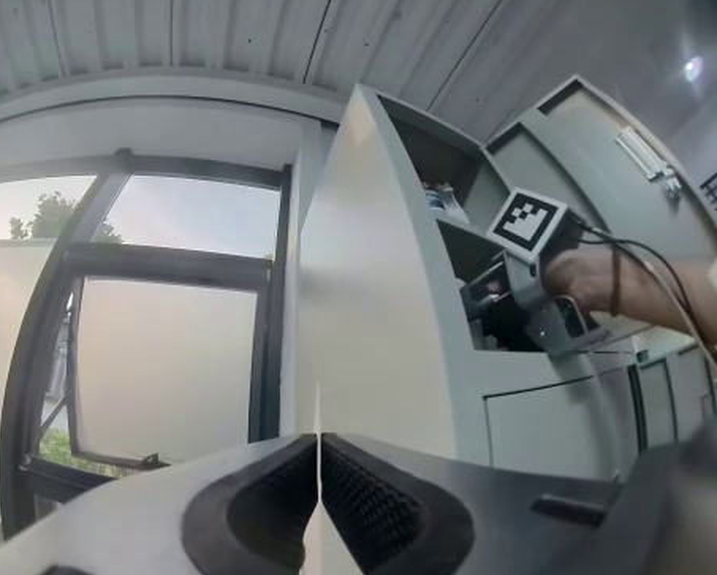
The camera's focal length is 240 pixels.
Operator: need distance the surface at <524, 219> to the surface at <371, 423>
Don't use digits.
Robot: twenty-four centimetres
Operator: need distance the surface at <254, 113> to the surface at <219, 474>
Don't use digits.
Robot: one hundred thirty-six centimetres
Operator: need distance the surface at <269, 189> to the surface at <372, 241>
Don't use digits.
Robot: one hundred twenty-one centimetres
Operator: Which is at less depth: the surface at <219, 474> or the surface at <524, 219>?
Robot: the surface at <219, 474>
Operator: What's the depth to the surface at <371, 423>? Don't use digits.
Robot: nineteen centimetres
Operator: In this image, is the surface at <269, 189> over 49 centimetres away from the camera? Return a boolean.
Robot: true
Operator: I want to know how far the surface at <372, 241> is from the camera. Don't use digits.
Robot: twenty-four centimetres
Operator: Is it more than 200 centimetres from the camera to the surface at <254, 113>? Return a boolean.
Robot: false
